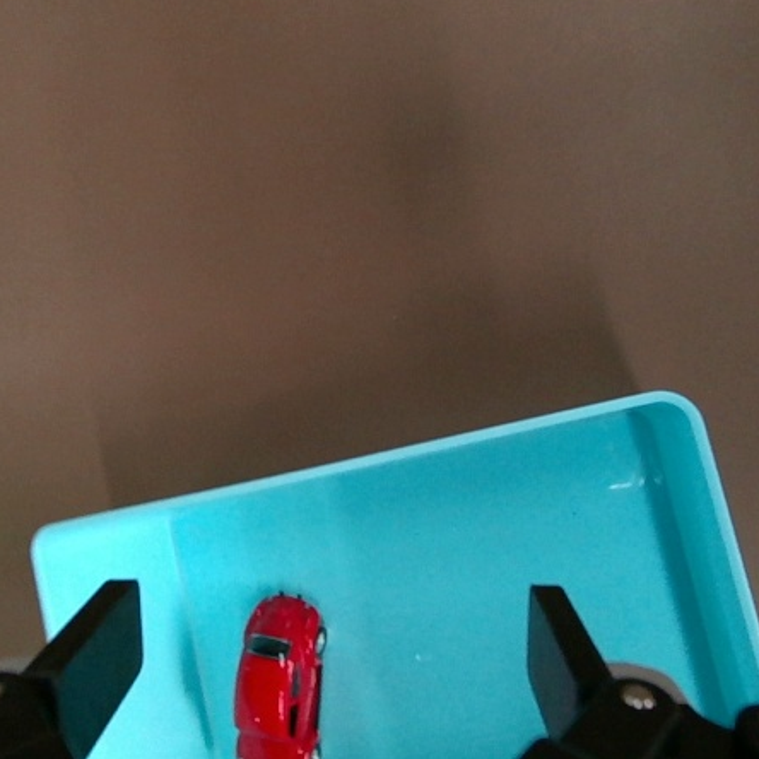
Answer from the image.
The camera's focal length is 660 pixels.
Input: How far is the box near (x=722, y=544) from the end of the gripper fingers?
Output: Something like 16.8 cm.
